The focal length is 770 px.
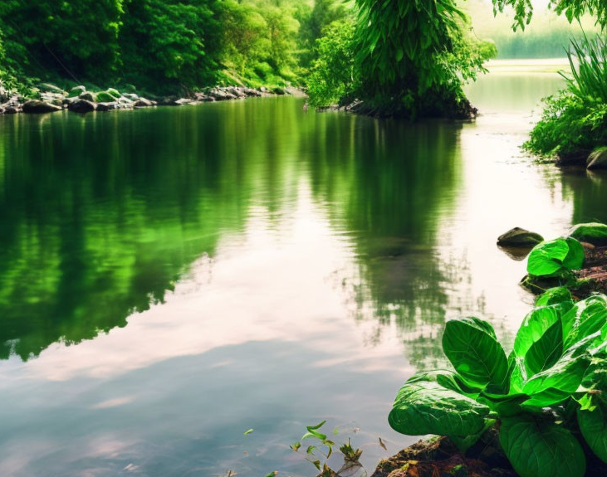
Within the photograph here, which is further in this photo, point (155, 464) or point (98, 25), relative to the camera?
point (98, 25)

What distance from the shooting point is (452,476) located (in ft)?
11.2

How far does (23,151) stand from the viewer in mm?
18195

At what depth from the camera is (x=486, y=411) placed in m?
3.61

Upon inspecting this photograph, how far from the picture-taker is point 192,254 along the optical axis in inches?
320

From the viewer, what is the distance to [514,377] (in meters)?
3.71

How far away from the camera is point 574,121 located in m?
14.8

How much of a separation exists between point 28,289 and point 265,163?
9.75 meters

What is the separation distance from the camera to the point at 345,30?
30.4 meters

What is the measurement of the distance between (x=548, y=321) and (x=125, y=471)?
88.9 inches

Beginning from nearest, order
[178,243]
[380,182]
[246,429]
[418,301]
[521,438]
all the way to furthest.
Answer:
[521,438]
[246,429]
[418,301]
[178,243]
[380,182]

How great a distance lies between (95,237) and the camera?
9.02m

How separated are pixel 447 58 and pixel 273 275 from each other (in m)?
2.61

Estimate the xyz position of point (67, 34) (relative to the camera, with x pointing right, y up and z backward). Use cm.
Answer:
(-1512, 1311, -4994)

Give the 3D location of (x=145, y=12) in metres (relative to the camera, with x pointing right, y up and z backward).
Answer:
(-11.91, 17.13, -58.56)

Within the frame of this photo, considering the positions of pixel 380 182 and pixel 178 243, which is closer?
pixel 178 243

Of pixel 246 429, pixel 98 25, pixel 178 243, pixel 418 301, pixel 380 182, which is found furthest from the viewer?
pixel 98 25

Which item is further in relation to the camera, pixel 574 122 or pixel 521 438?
pixel 574 122

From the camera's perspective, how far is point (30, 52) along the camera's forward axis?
160 feet

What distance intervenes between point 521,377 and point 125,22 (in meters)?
58.0

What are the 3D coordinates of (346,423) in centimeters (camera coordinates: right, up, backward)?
(23, -99, -414)

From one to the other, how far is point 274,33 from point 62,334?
249 ft

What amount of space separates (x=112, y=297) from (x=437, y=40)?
342 centimetres
